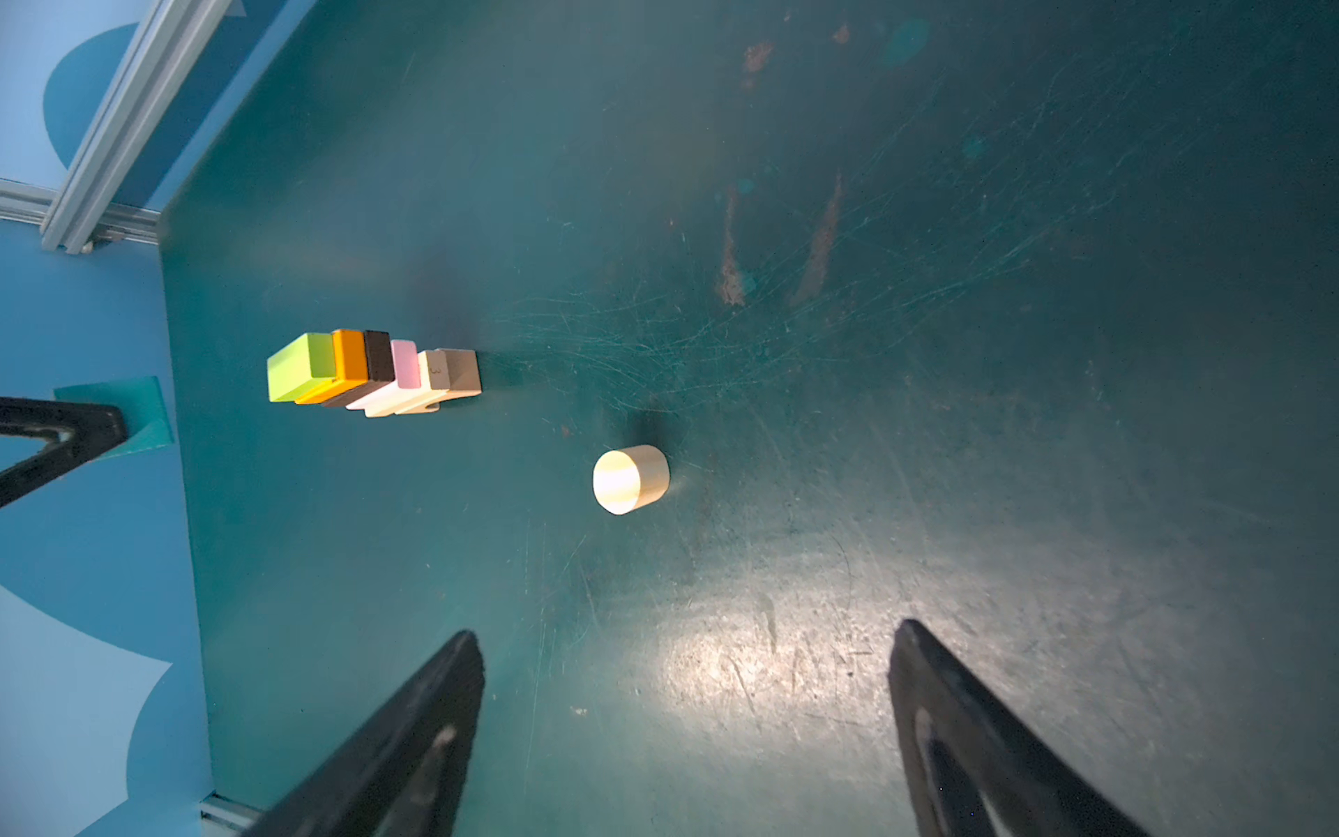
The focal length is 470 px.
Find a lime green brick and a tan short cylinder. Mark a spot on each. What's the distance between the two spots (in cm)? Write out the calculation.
Lime green brick: at (300, 367), depth ≈ 25.6 cm
Tan short cylinder: at (634, 469), depth ≈ 23.7 cm
Offset in the image plane ≈ 19.1 cm
Depth offset = 25.6 - 23.7 = 1.9 cm
Total distance = √(offset in the image plane² + depth offset²) = √(19.1² + 1.9²) = 19.2 cm
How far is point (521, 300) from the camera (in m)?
0.316
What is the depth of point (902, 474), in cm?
20.4
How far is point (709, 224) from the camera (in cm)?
24.9
